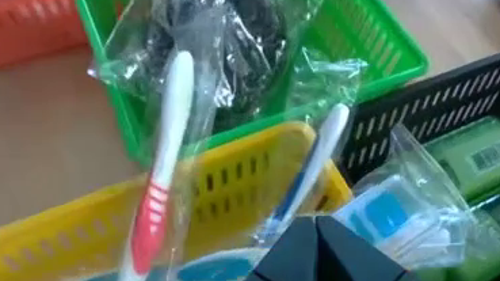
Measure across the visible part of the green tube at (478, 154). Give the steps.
Actual size ≈ 3.8 cm
Edges: (464, 127), (496, 188)
Size in the image = √((496 - 464)² + (188 - 127)²) = 69 px
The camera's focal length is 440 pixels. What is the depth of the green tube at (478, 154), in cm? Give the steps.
Depth = focal length × actual size / size in the image = 440 × 3.8 / 69 = 24.2 cm
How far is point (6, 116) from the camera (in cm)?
24.8
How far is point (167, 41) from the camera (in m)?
0.213
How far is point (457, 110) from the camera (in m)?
0.256
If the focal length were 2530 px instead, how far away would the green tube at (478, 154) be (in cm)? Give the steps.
Depth = focal length × actual size / size in the image = 2530 × 3.8 / 69 = 139.3 cm
